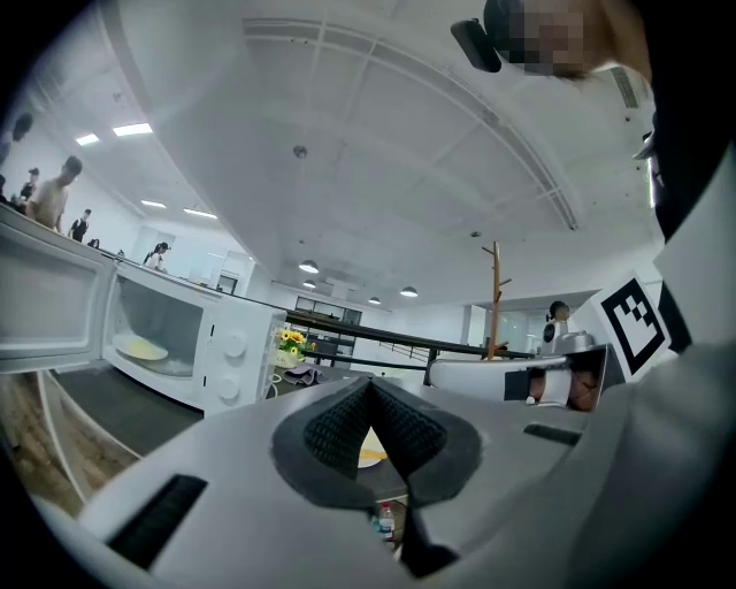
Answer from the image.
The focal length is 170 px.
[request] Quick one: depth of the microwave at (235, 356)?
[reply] 0.23 metres from the camera.
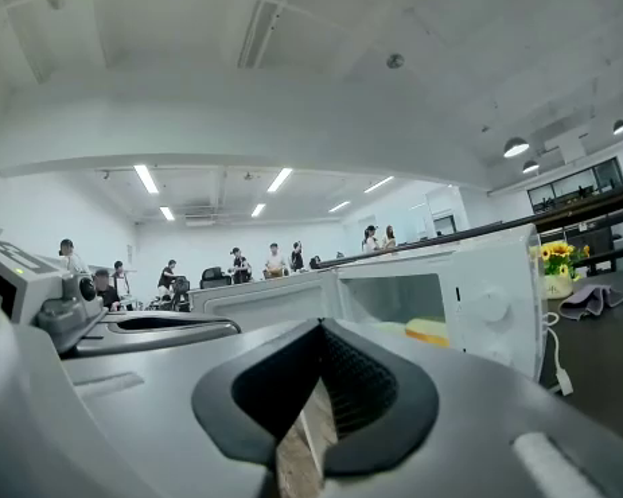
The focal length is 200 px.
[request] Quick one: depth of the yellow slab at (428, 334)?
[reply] 0.36 metres from the camera.
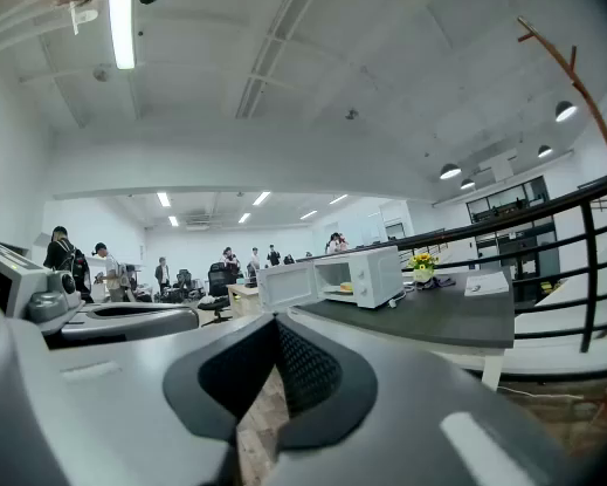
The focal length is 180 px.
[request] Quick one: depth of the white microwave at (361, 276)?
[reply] 0.79 metres from the camera.
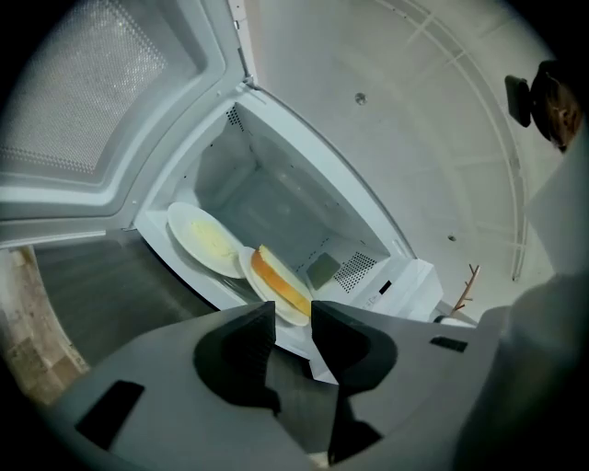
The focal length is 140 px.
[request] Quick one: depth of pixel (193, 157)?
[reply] 0.14 metres from the camera.
